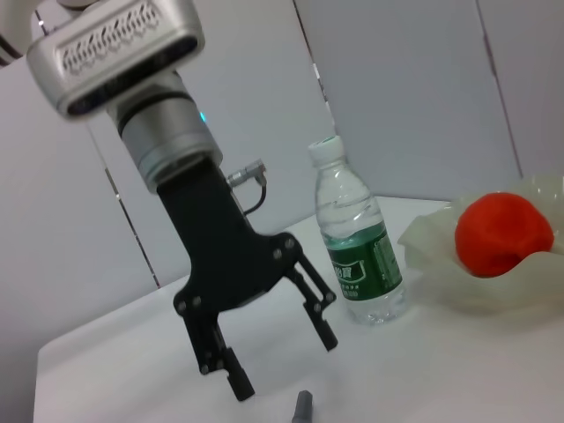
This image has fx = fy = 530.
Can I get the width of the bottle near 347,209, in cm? about 5.7 cm
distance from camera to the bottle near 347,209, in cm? about 47.8 cm
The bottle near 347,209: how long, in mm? about 177 mm
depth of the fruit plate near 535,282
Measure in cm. about 41.5 cm
